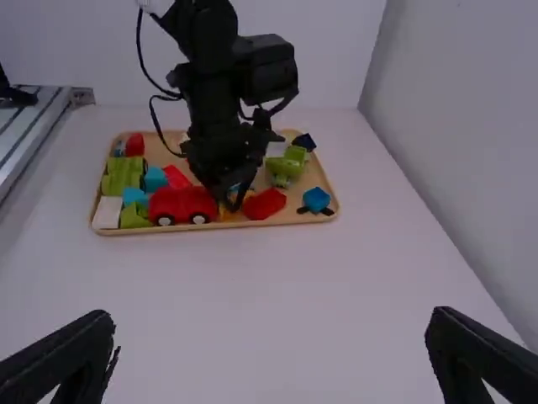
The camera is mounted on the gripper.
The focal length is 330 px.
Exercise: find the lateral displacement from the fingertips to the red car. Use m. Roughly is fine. 0.12m left
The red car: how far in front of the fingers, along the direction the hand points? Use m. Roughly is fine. about 0.36m
